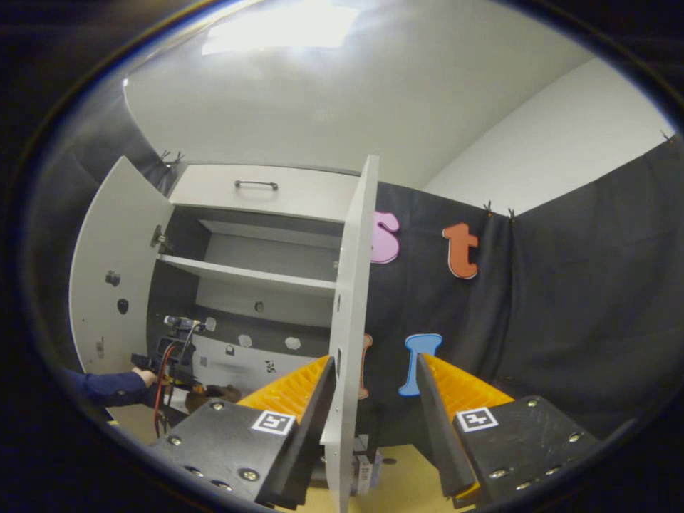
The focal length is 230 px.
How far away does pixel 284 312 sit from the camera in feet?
2.316

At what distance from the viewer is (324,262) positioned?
772 mm

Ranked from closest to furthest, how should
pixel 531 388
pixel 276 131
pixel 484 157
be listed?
pixel 531 388 < pixel 484 157 < pixel 276 131

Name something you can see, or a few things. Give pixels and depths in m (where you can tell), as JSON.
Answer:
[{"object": "blue sleeve", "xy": [105, 388]}, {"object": "top drawer handle", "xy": [256, 184], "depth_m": 0.521}, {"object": "shelf", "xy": [251, 274], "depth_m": 0.471}]

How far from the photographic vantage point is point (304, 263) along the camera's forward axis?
764mm

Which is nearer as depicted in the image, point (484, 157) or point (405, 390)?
point (405, 390)

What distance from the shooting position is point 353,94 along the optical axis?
153.4 centimetres

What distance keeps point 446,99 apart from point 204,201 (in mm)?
2141

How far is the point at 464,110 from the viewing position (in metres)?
1.505

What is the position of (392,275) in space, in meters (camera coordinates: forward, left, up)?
(0.803, -0.182, -0.077)

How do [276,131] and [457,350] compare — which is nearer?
[457,350]

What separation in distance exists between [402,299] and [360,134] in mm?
2049

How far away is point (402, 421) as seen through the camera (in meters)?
0.655

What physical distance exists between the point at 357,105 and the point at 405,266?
1815mm

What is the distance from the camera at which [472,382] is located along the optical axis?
0.089 metres

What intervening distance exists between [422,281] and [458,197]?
4.859 ft

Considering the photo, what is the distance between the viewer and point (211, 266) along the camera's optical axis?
0.469 m

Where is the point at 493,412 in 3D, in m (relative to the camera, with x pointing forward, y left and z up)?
(0.053, -0.055, -0.069)
